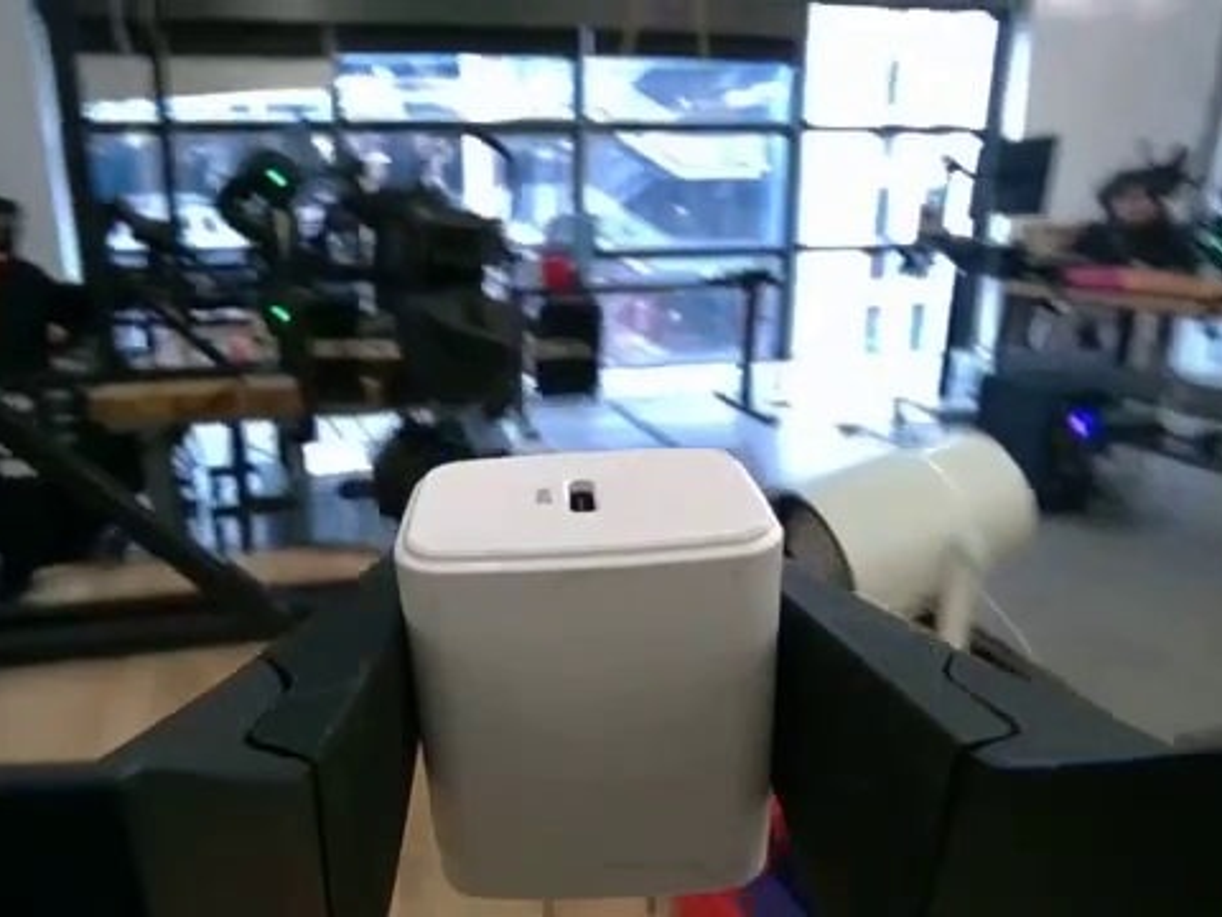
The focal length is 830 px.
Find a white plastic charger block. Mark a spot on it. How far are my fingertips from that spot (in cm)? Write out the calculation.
Where the fingertips would meet: pixel (597, 592), depth ≈ 10.9 cm
White plastic charger block: pixel (586, 559), depth ≈ 7.9 cm
Ahead = object depth - fingertip depth = 7.9 - 10.9 = -3.0 cm
Right of the fingertips ≈ -0.4 cm
Down from the fingertips ≈ -0.8 cm
Distance = √(ahead² + right² + down²) = √((-3.0)² + (-0.4)² + (-0.8)²) = 3.1 cm
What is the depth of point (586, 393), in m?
0.543
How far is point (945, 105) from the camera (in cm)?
433.4
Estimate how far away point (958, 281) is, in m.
3.853
